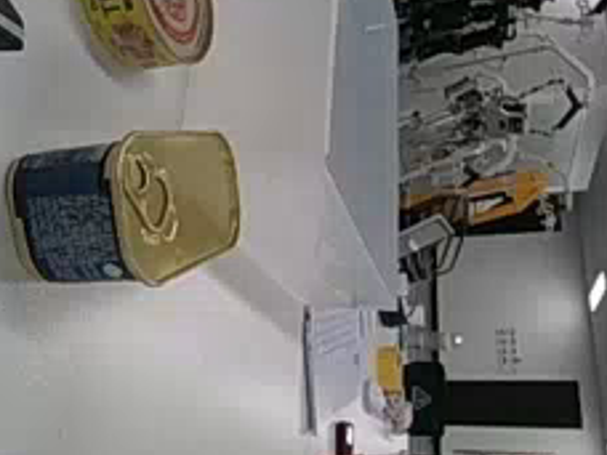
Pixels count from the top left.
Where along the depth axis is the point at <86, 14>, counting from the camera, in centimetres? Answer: approx. 26.3 cm
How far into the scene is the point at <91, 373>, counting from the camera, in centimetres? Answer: approx. 24.7 cm
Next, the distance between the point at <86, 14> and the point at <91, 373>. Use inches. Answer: approx. 6.3 in
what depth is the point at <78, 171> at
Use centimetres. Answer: approx. 20.0 cm
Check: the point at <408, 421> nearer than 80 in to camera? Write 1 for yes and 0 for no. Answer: 1
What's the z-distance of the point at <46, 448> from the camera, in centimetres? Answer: approx. 21.7 cm
